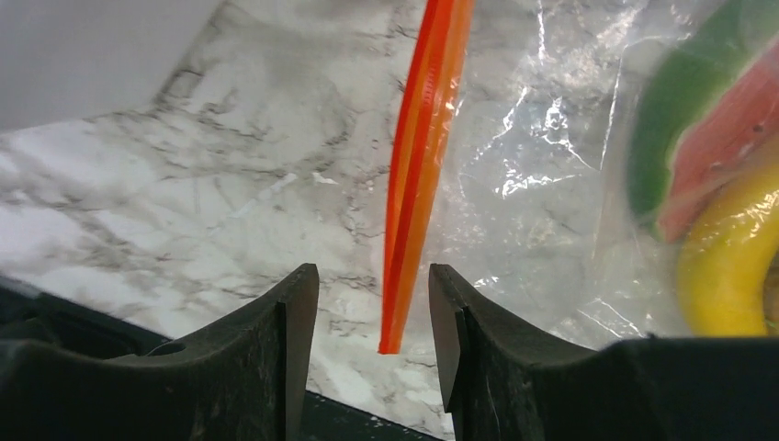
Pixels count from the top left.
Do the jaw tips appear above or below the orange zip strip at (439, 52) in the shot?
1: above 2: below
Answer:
2: below
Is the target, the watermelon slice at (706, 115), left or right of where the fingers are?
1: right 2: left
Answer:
1: right
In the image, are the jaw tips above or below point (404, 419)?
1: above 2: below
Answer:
1: above
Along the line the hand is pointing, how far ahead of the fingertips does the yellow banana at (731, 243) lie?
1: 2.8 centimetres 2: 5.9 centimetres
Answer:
1: 2.8 centimetres
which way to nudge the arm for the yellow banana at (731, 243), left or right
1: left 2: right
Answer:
2: right
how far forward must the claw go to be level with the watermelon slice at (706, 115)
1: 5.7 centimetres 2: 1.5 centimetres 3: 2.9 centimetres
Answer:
1: 5.7 centimetres
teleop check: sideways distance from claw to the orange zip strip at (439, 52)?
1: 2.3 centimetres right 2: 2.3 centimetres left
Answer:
1: 2.3 centimetres right
